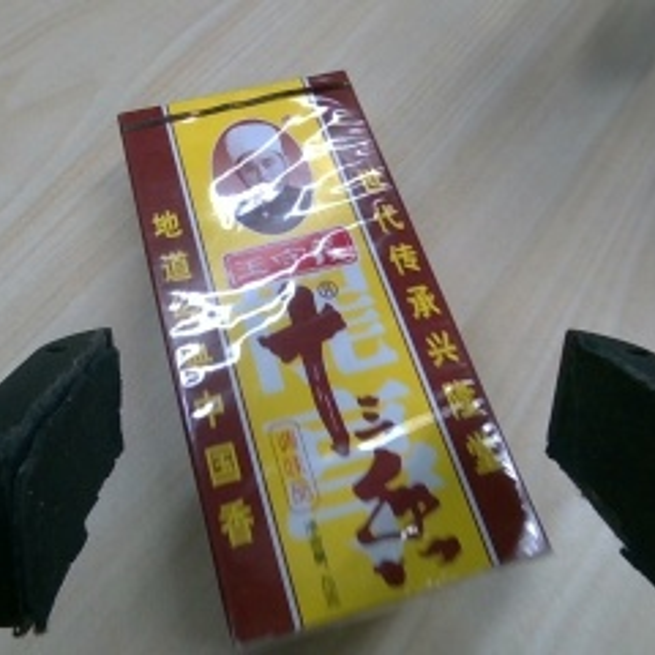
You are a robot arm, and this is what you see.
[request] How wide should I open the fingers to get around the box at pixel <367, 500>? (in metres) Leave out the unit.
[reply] 0.058
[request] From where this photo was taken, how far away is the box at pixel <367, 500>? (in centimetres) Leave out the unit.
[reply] 10.9
